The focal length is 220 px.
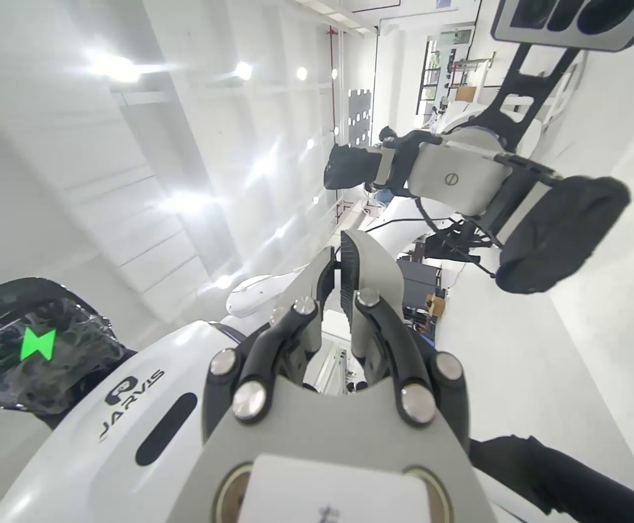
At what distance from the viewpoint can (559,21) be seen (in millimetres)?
112

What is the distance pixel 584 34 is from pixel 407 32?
299.41 inches

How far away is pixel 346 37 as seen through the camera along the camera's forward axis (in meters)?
6.10

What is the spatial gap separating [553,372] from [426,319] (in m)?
3.11

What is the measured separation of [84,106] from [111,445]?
4266mm

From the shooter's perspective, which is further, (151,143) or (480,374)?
(151,143)

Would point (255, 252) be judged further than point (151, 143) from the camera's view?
Yes

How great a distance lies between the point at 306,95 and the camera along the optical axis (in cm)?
565.5

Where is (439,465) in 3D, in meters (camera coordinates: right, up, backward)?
(0.024, -0.051, -0.051)

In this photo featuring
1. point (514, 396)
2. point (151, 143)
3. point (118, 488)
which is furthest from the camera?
point (151, 143)

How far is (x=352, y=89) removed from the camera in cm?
646.1

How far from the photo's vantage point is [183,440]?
0.848ft

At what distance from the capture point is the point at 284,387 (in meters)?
0.06

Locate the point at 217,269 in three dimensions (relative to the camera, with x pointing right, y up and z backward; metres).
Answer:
(-2.622, -0.543, -4.839)

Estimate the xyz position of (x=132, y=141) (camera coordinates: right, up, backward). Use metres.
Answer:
(-2.939, 1.479, -3.176)

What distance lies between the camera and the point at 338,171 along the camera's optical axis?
14.3 centimetres

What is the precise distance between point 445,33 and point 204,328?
24.477ft

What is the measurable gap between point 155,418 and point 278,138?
19.114 ft

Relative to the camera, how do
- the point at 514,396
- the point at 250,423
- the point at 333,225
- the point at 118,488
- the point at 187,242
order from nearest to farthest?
the point at 250,423 < the point at 118,488 < the point at 514,396 < the point at 187,242 < the point at 333,225

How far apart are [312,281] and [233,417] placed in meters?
0.05

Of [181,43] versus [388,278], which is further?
[181,43]

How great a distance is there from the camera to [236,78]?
421.1cm

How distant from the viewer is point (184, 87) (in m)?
3.57
